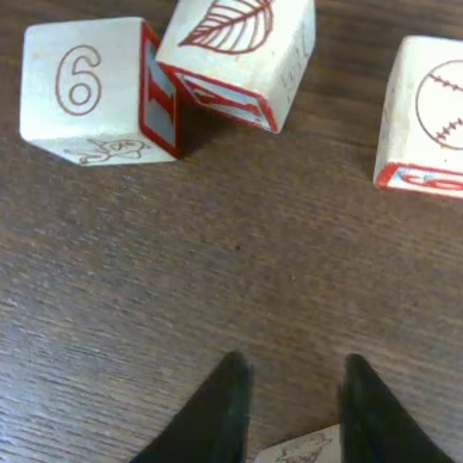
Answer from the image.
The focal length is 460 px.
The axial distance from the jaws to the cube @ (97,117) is 0.038 m.
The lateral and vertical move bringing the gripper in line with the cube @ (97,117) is 0.048 m left and 0.045 m up.
